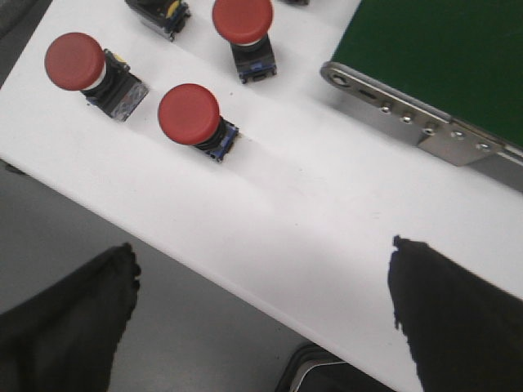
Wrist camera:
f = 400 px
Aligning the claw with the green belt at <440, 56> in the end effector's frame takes 0.108 meters right and 0.056 meters up.
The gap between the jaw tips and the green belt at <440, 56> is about 0.194 meters.
